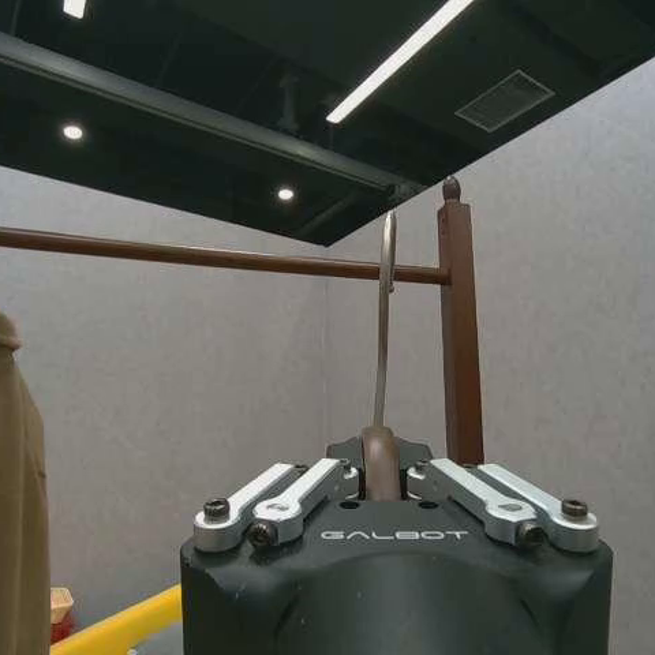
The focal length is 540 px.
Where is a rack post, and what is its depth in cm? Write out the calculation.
Pixel: (455, 217)
Opposite edges: (443, 321), (477, 319)
Size in the image = √((477 − 443)² + (321 − 319)²) = 34 px
True size ≈ 4.6 cm
Depth = focal length × true size ÷ size in the image = 540 × 4.6 ÷ 34 = 73.1 cm
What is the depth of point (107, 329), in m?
2.16
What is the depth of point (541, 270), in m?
1.64
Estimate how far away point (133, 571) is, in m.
2.04
